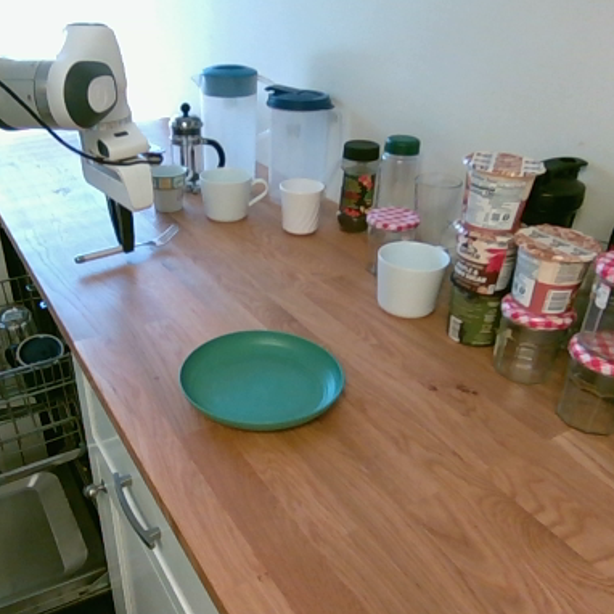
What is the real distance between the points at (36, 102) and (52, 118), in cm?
2.7
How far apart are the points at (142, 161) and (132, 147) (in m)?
0.026
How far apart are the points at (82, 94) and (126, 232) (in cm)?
26.7
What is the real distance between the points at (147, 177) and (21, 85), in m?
0.205
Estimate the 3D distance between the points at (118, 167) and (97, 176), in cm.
12.9
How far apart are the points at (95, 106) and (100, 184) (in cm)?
19.7
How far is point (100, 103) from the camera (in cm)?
83.9
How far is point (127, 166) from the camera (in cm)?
90.8
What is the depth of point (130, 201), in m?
0.925
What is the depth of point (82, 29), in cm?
84.1
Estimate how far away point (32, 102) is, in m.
0.817
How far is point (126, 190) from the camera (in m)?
0.917
